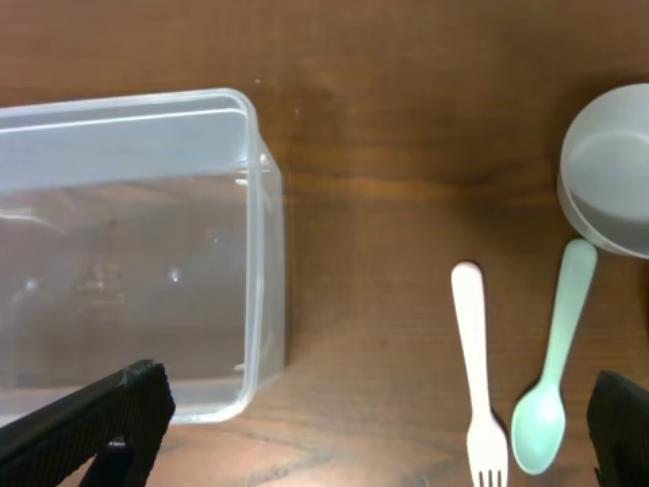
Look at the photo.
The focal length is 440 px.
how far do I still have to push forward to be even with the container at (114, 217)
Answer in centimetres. 25.7
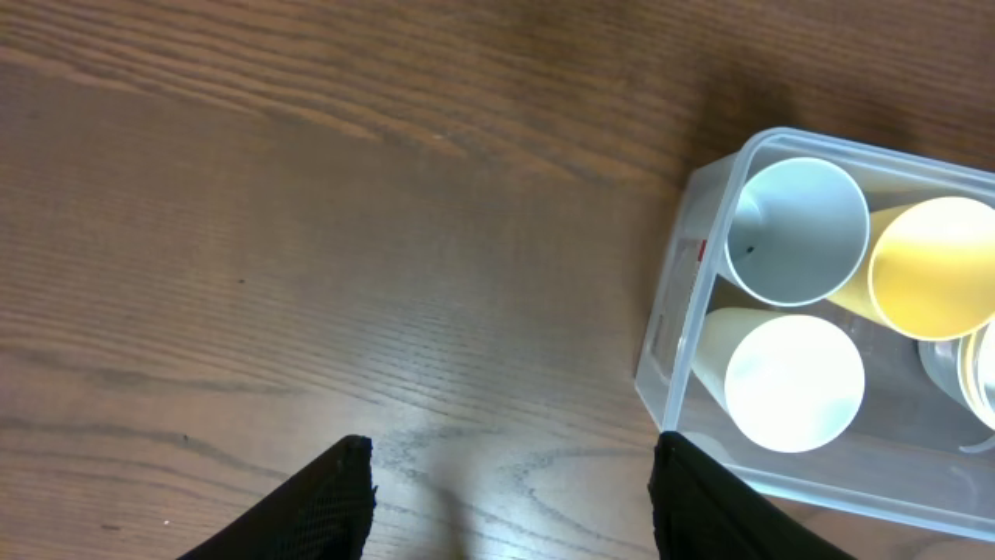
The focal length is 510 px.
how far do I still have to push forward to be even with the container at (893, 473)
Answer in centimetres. 20.4
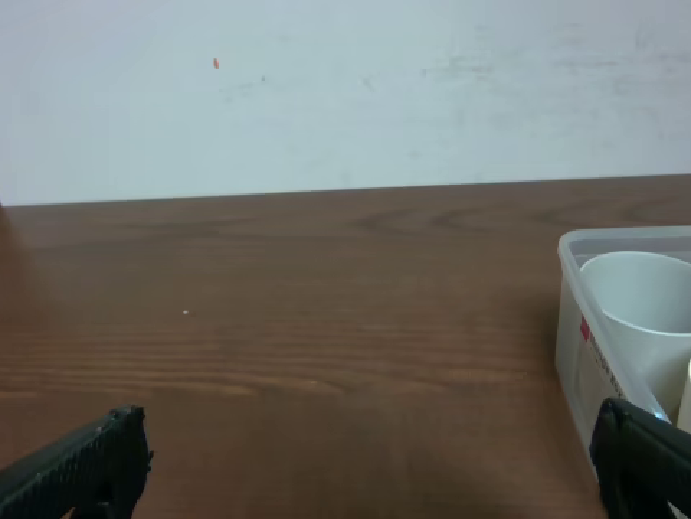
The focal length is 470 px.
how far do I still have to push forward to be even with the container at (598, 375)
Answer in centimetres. 10.7
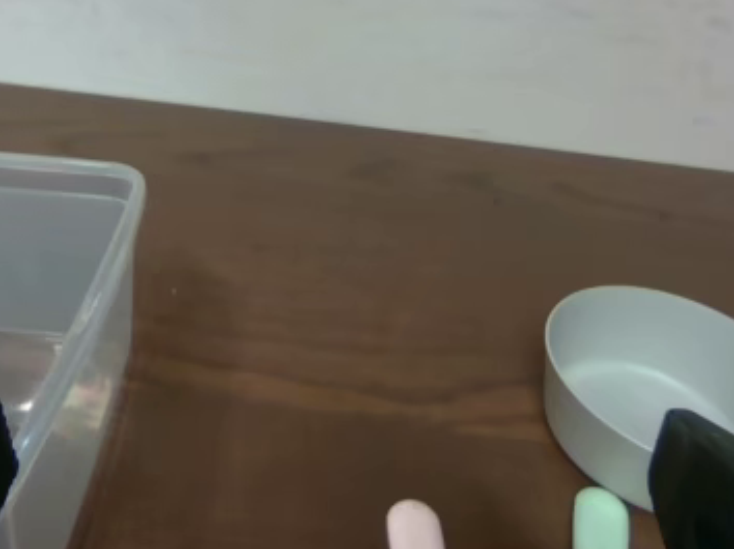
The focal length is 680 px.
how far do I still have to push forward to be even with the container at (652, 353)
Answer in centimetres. 22.4
